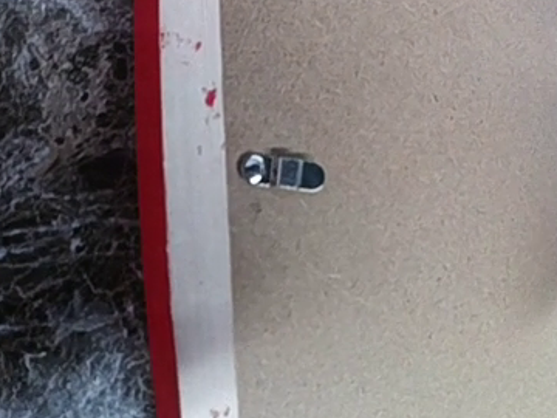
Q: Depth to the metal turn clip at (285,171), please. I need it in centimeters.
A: Around 14.0 centimeters
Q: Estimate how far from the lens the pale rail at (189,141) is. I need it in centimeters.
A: Around 11.8 centimeters
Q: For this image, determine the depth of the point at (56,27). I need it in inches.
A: Around 4.6 inches
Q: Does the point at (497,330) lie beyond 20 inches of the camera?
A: No
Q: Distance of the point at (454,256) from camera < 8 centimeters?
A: No
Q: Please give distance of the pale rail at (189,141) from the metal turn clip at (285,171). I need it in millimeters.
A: Around 31 millimeters
